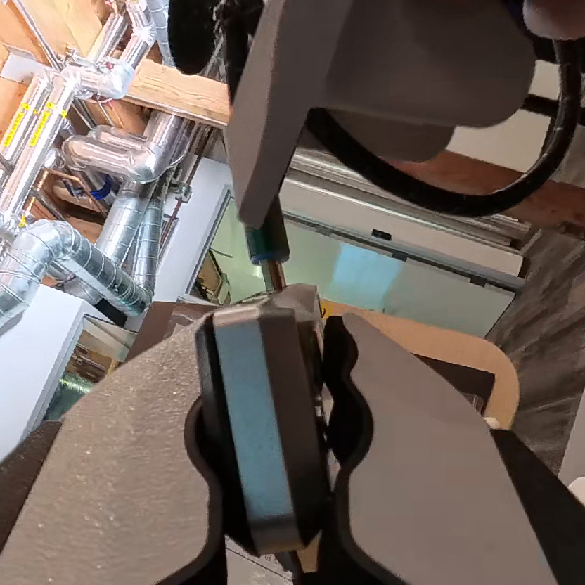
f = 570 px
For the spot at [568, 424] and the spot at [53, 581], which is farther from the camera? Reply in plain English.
Farther: the spot at [568, 424]
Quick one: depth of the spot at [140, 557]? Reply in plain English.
About 0.07 metres.
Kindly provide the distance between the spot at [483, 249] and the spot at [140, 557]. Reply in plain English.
Looks like 4.57 metres.
